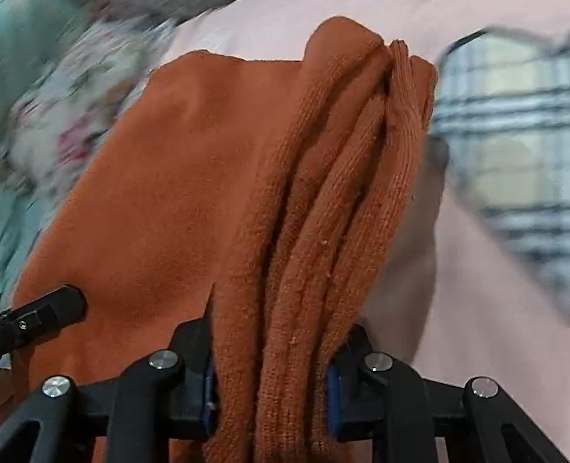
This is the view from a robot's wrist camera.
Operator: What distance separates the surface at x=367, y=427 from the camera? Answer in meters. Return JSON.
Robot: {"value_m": 0.068}
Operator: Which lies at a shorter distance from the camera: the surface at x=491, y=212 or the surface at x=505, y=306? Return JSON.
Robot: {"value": "surface at x=505, y=306"}
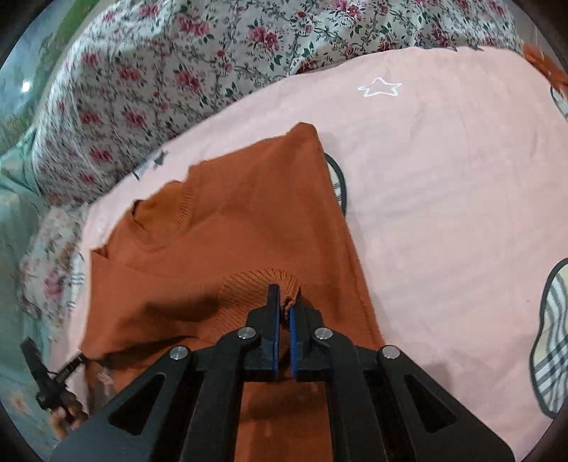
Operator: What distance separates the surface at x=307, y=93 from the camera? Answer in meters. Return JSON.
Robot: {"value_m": 0.243}
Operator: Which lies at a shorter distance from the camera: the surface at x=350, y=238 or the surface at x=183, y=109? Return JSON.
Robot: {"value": "surface at x=350, y=238"}
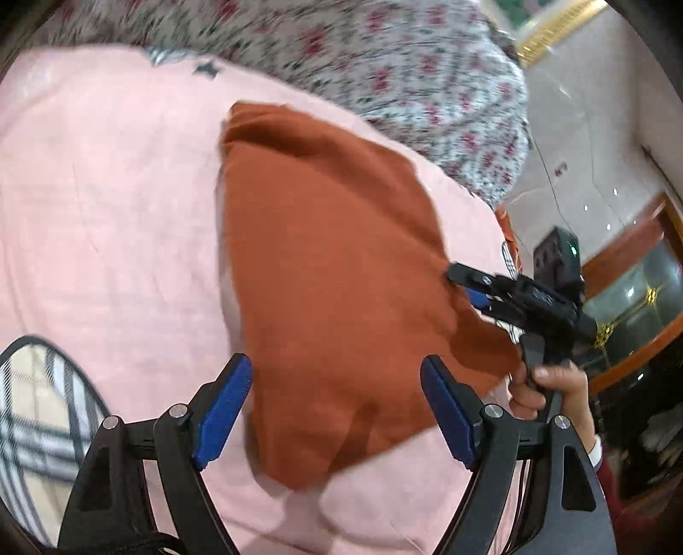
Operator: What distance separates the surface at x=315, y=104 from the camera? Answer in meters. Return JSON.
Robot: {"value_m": 0.340}
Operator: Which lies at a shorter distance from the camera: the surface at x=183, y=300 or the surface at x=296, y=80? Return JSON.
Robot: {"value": "surface at x=183, y=300"}
